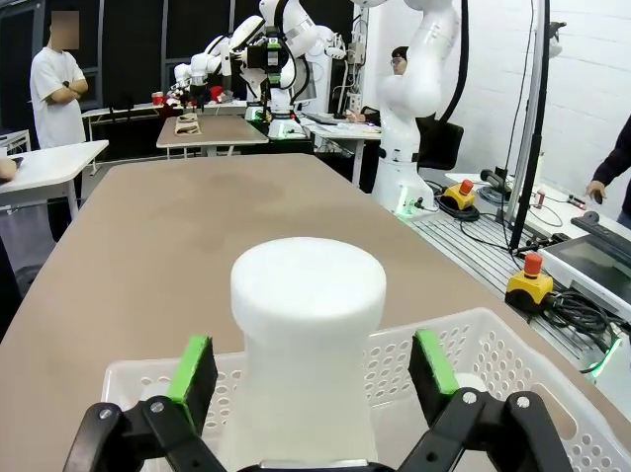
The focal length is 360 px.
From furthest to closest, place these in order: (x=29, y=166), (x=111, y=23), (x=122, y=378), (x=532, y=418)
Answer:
1. (x=111, y=23)
2. (x=29, y=166)
3. (x=122, y=378)
4. (x=532, y=418)

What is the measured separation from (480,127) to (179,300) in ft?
10.443

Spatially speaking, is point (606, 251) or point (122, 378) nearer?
point (122, 378)

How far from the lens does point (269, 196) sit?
70.1 centimetres

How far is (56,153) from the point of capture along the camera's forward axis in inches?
42.96

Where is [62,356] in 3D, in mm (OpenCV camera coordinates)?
(-242, 115, 268)

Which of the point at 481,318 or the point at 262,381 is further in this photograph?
the point at 481,318

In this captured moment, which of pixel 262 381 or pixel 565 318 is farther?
pixel 565 318

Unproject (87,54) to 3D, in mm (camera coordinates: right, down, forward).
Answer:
(-2793, -2247, 3370)

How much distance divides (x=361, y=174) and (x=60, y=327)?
7.754 ft

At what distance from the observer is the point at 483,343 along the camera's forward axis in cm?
26.4

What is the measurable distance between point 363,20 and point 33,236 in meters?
4.625

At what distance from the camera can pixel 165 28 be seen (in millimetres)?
3604

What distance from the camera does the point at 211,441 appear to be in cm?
21.5

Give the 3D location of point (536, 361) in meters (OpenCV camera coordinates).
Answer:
(0.161, 0.091, 0.215)

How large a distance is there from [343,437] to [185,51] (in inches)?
185.19

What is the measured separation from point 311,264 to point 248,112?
2.695m

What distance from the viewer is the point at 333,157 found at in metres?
2.578

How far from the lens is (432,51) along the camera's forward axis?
32.18 inches

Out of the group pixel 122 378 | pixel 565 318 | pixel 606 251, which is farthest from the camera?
pixel 606 251

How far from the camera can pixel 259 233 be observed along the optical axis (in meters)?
0.542

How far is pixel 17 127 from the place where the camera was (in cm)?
334.4

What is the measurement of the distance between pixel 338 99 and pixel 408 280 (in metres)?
4.619
